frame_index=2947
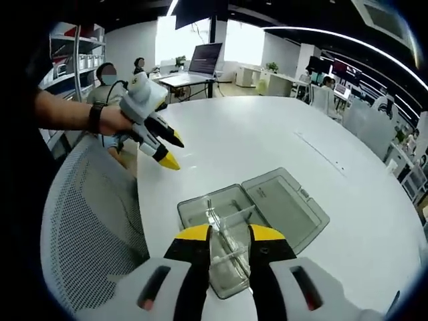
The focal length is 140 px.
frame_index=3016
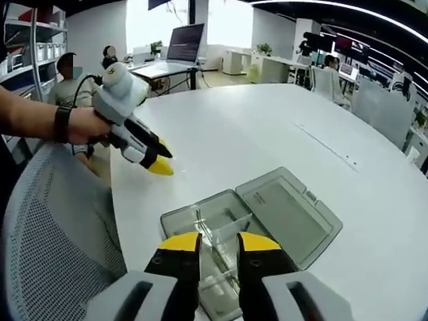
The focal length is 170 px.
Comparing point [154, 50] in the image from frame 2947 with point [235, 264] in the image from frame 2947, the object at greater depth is point [154, 50] in the image from frame 2947.
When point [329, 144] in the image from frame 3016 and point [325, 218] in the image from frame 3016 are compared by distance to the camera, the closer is point [325, 218] in the image from frame 3016.
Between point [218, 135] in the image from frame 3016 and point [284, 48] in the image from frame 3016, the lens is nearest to point [218, 135] in the image from frame 3016.
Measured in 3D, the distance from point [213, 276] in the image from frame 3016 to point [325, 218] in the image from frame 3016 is 20.0 centimetres.
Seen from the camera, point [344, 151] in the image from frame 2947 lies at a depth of 48.8 centimetres.
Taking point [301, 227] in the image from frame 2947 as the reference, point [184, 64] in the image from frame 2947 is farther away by 211.5 centimetres.
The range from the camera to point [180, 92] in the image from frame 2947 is 265.6 centimetres.
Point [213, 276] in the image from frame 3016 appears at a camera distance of 19.1 centimetres.
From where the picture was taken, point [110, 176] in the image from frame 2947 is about 22.0 centimetres away.
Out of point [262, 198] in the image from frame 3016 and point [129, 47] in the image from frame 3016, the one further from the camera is point [129, 47] in the image from frame 3016.
